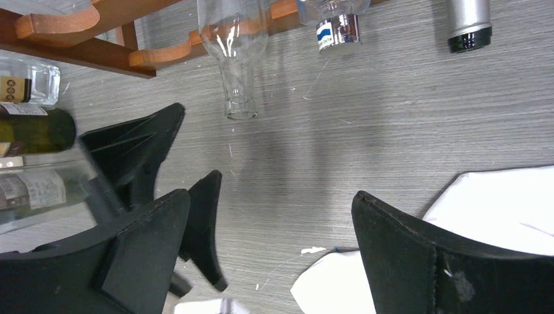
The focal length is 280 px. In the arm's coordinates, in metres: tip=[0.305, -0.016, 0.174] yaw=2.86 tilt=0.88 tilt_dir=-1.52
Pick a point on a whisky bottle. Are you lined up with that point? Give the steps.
Whisky bottle: at (37, 130)
Where the gripper would land, going straight down: (326, 169)
Offset right in the image ≈ -0.406 m
Offset up in the image ≈ 0.047 m
Image right, in the arm's axes = (cos(yaw), sin(yaw)) = (cos(2.86), sin(2.86)) = (-0.961, 0.278)
Image up, in the arm's axes = (-sin(yaw), cos(yaw)) = (-0.278, -0.961)
Move = offset right · image right + offset up · image up = -0.406 · (-0.961, 0.278) + 0.047 · (-0.278, -0.961) = (0.377, -0.158) m
New position = tip + move = (0.305, -0.016) + (0.377, -0.158) = (0.682, -0.174) m
Distance to move = √(0.377² + (-0.158)²) = 0.409 m
Lined up (within 0.02 m)? 0.409 ≥ 0.02, so no
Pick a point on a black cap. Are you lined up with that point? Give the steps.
Black cap: at (472, 40)
Where the gripper would land, going straight down: (326, 169)
Offset right in the image ≈ 0.118 m
Offset up in the image ≈ 0.106 m
Image right, in the arm's axes = (cos(yaw), sin(yaw)) = (cos(2.86), sin(2.86)) = (-0.961, 0.278)
Image up, in the arm's axes = (-sin(yaw), cos(yaw)) = (-0.278, -0.961)
Move = offset right · image right + offset up · image up = 0.118 · (-0.961, 0.278) + 0.106 · (-0.278, -0.961) = (-0.143, -0.069) m
New position = tip + move = (0.305, -0.016) + (-0.143, -0.069) = (0.162, -0.085) m
Distance to move = √((-0.143)² + (-0.069)²) = 0.159 m
Lined up (within 0.02 m)? 0.159 ≥ 0.02, so no
